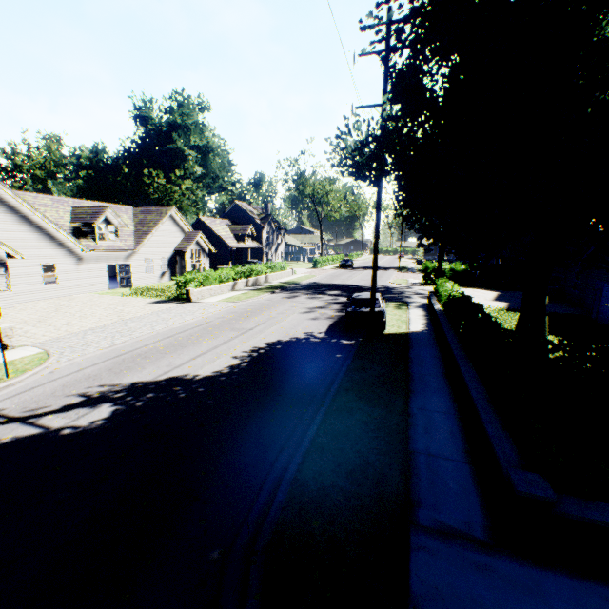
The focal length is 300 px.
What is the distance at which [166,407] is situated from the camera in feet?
25.4

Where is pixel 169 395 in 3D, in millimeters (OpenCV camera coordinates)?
(-3690, 2490, 8344)

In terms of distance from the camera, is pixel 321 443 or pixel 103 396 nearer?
pixel 321 443

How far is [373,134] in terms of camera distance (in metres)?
10.1

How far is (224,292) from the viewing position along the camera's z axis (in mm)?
25000

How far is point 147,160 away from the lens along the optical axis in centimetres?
6638

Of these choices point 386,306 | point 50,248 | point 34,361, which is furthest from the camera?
point 50,248

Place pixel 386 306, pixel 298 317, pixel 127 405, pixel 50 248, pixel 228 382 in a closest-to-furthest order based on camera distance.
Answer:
pixel 127 405 → pixel 228 382 → pixel 298 317 → pixel 386 306 → pixel 50 248

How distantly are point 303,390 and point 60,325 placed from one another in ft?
44.7

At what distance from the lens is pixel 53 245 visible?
2184 cm

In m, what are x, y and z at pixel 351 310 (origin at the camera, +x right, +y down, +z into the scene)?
(2.18, 0.29, 14.06)

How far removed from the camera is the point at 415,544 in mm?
4184

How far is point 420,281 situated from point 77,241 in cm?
3284

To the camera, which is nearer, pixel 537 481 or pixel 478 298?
pixel 537 481

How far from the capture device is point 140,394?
329 inches

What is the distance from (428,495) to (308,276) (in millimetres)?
34298

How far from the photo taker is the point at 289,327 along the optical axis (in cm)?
1524

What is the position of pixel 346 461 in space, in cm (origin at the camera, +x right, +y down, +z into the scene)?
(80, 298, 575)

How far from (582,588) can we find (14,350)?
16180 millimetres

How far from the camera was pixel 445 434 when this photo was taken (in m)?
6.65

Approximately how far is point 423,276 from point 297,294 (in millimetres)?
16203

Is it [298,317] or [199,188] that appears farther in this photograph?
[199,188]

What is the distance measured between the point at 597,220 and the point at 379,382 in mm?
6565
